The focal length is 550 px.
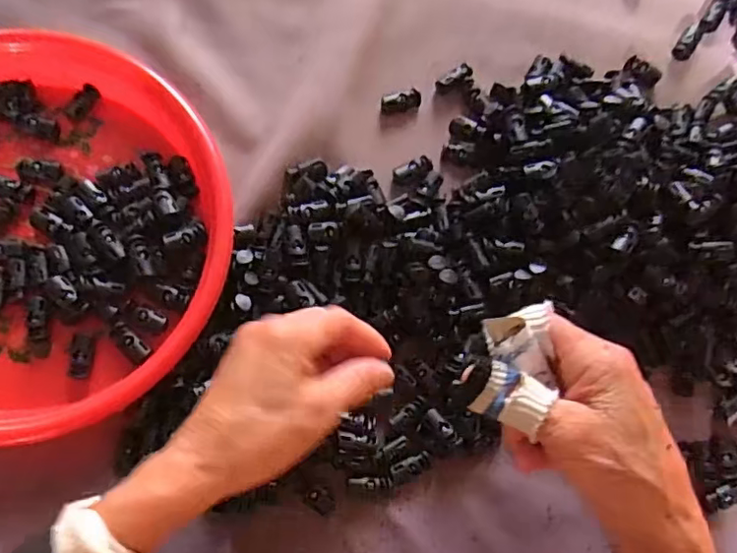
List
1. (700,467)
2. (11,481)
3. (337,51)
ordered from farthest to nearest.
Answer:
(337,51), (700,467), (11,481)

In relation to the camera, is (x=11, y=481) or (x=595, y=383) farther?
(x=11, y=481)

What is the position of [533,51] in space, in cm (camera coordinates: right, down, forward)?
(12.0, -16.1, 43.4)

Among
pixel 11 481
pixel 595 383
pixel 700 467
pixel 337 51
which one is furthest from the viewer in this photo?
pixel 337 51

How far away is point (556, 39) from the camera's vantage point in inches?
17.24

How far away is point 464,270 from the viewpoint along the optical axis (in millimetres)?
359

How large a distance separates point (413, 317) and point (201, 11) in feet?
0.878

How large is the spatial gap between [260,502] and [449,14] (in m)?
0.368

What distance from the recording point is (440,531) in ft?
1.089

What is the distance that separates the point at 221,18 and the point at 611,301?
332 mm

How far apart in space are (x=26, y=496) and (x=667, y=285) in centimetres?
41.8

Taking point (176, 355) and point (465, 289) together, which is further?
point (465, 289)

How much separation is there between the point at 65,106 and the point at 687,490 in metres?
0.424

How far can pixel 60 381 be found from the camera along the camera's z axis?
0.331 meters

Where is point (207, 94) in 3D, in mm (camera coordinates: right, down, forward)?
(-111, -122, 396)

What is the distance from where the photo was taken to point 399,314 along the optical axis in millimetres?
352

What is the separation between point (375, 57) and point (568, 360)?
0.266 meters

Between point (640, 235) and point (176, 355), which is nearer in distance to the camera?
point (176, 355)

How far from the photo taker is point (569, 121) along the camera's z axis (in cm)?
38.9

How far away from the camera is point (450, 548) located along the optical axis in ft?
1.084

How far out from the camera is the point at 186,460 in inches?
9.21

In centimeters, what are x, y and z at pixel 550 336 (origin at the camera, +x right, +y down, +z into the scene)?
(8.6, 2.9, 26.4)

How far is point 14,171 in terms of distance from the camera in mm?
360
